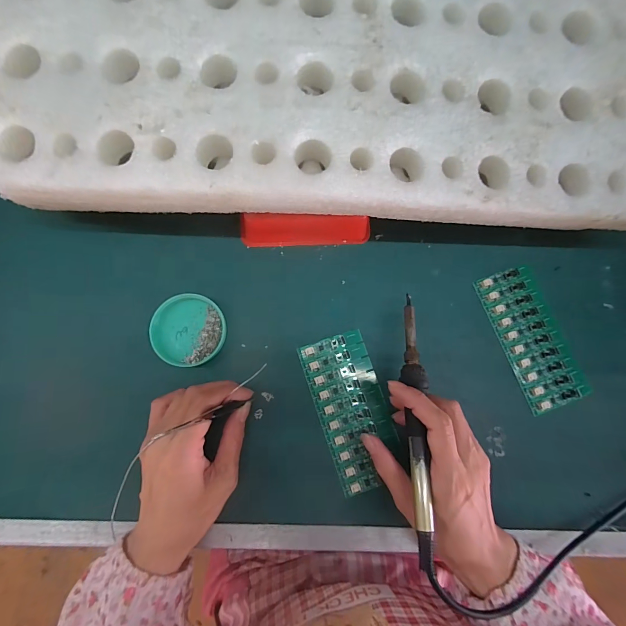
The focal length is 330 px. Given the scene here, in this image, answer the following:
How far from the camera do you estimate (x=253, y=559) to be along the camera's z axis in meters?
0.402

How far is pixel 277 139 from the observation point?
238 mm

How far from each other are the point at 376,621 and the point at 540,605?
12.2cm

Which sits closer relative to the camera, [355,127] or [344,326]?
[355,127]

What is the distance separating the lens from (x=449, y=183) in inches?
9.85

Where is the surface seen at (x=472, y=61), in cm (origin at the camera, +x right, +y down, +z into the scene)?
(12.2, -19.3, 25.6)

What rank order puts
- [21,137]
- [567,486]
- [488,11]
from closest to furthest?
[21,137] < [488,11] < [567,486]

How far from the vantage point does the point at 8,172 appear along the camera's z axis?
23.3 centimetres

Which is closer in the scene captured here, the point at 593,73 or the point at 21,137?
the point at 21,137

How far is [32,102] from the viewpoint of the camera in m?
0.237

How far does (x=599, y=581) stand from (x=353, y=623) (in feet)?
5.376

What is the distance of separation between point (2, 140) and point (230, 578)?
0.484m

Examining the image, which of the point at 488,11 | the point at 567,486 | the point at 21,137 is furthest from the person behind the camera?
the point at 567,486

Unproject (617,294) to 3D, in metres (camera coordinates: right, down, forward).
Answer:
(0.314, -0.019, 0.344)

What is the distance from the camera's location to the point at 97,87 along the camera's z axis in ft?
0.781

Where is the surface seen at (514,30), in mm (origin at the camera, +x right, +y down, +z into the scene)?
(157, -220, 260)

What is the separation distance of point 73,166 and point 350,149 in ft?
0.647

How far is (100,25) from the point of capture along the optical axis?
0.240 m

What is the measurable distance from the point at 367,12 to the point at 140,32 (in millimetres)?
167

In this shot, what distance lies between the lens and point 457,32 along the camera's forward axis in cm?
25.7

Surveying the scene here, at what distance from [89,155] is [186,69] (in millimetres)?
92

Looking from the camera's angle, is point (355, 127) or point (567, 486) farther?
point (567, 486)

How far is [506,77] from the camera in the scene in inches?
10.19
